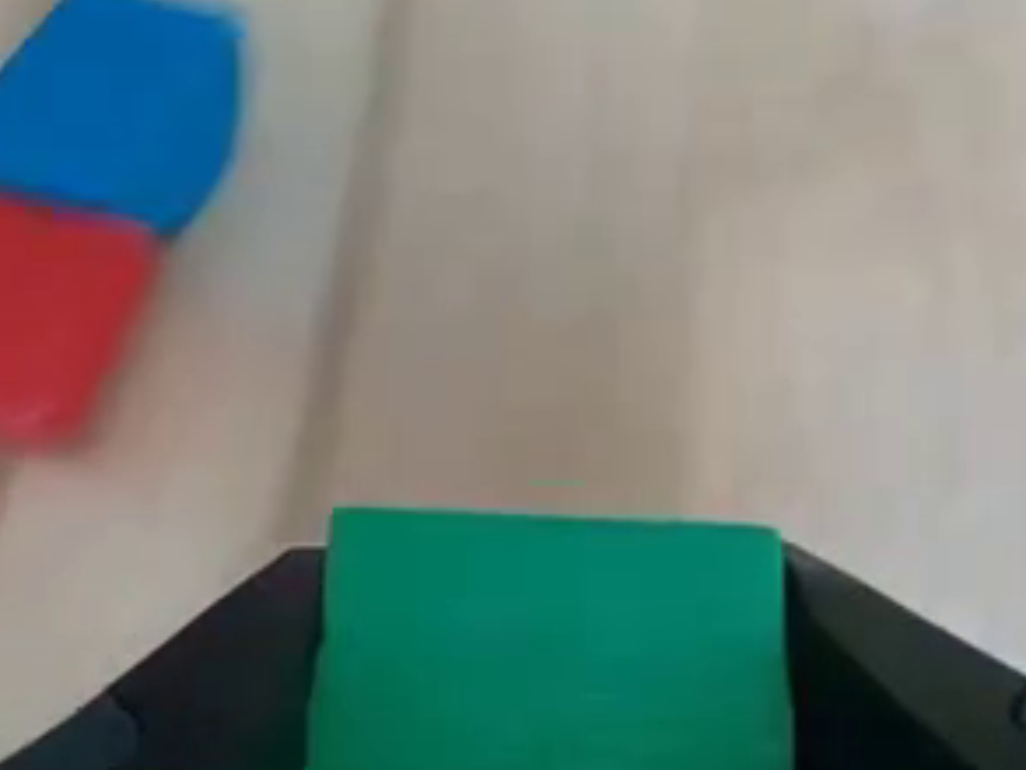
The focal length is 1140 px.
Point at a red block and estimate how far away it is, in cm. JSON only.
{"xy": [1, 288], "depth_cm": 14.9}
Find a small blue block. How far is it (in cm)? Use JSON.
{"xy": [92, 131], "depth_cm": 15.7}
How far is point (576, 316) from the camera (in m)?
0.156
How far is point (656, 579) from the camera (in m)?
0.094
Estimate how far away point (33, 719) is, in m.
0.146
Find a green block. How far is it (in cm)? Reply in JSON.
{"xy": [551, 684], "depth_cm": 9.1}
